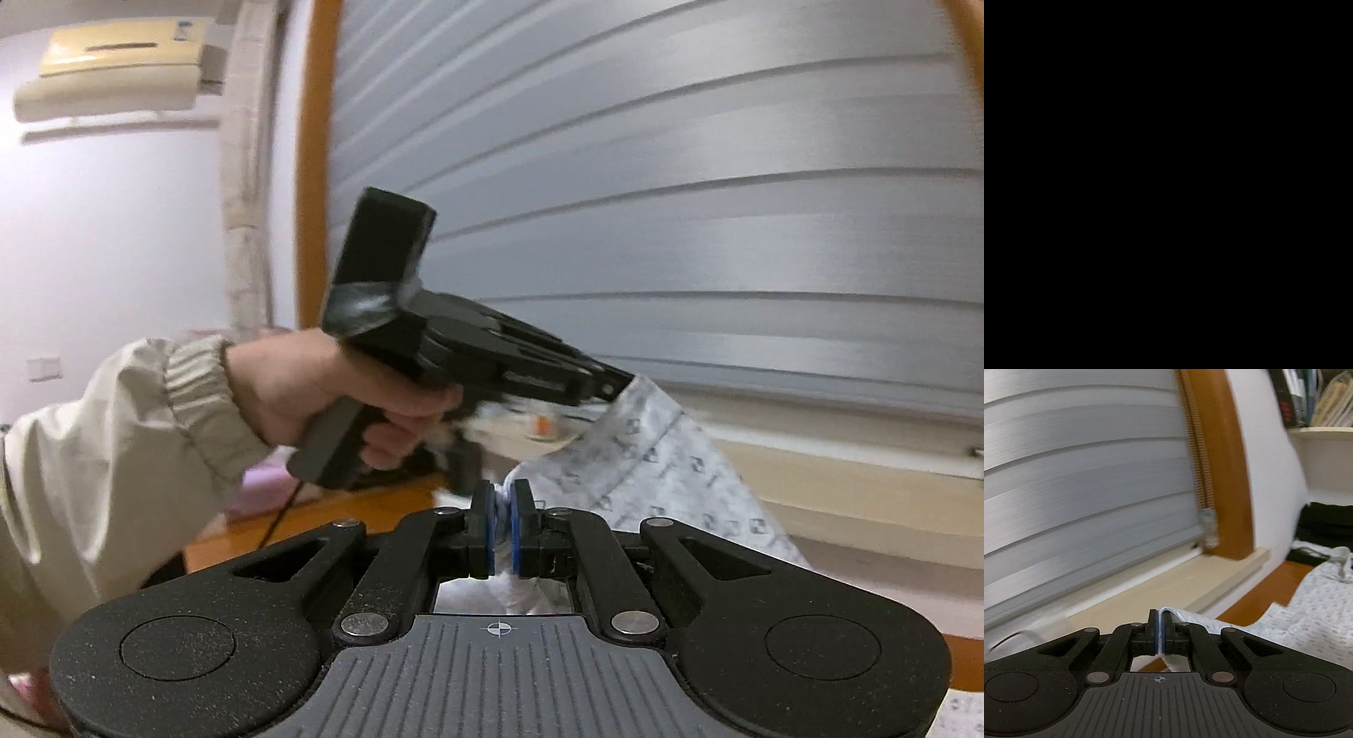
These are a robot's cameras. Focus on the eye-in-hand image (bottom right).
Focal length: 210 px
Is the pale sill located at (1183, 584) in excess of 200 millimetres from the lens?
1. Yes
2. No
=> 1.
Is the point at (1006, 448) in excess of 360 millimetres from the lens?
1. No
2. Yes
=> 1.
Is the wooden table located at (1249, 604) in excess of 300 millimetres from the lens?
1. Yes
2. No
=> 1.
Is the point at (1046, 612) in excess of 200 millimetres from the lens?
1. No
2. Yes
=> 2.
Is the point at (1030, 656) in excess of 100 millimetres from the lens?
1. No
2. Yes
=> 1.
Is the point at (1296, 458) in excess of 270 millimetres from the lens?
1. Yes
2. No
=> 1.
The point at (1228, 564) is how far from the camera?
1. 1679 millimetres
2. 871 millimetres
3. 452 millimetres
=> 3.
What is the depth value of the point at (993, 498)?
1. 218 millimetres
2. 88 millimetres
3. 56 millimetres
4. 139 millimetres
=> 1.
